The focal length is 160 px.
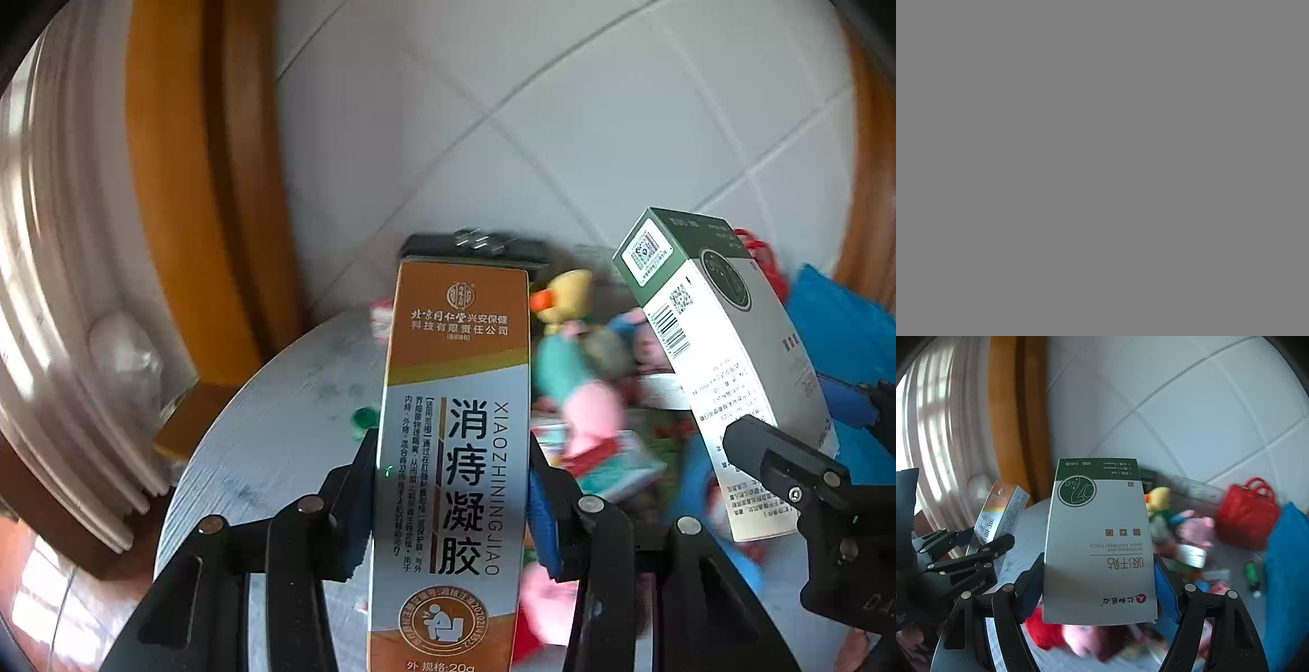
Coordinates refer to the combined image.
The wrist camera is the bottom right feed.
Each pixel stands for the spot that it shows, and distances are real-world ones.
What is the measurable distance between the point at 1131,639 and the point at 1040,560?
0.271 metres

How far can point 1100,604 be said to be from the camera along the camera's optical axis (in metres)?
0.088

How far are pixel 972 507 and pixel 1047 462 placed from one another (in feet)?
2.995

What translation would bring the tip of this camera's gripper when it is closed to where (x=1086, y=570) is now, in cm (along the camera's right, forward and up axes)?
(-1.0, -3.2, -0.1)

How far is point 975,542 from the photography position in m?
0.142

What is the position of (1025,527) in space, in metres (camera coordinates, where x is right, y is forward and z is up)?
(-0.312, 0.606, -0.066)

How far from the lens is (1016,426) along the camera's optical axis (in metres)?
0.623

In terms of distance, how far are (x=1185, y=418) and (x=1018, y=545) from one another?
2.599ft

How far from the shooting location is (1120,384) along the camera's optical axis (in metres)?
0.492

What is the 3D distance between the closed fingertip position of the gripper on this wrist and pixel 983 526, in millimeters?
137

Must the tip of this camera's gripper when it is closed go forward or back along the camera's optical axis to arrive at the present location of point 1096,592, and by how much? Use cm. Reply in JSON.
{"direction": "back", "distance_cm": 3.8}

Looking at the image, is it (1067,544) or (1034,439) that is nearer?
(1067,544)

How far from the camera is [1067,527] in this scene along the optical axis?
110 millimetres

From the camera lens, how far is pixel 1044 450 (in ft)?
2.394

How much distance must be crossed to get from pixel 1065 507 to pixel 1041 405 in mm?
737

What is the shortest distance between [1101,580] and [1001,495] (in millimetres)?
144

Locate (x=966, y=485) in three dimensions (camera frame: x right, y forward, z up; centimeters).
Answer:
(-115.0, 99.5, 22.8)

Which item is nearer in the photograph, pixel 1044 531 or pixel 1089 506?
pixel 1089 506

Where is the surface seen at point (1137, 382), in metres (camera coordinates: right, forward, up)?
(0.148, 0.460, 0.507)

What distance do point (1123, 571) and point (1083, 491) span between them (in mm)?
66

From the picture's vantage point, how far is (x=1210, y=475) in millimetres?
532

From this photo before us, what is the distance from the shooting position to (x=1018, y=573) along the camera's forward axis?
430mm

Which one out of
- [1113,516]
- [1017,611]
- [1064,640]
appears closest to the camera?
[1017,611]

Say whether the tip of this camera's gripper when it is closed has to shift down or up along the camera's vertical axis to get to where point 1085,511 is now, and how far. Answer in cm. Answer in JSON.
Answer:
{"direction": "up", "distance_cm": 3.7}

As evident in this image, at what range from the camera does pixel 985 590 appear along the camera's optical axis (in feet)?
0.291

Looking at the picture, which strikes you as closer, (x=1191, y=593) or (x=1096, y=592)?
(x=1191, y=593)

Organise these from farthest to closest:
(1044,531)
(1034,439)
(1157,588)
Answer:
(1034,439) > (1044,531) > (1157,588)
